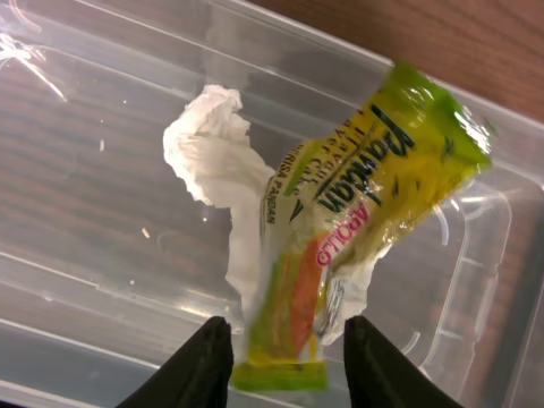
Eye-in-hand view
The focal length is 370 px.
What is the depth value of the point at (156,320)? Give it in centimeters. 20.8 centimeters.
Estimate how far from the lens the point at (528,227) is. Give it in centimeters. 23.1 centimeters.
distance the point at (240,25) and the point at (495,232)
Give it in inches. 8.1 inches.
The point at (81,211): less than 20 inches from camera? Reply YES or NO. YES.
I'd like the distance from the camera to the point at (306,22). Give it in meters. 0.228 meters.
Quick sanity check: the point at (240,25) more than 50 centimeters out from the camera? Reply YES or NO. NO.
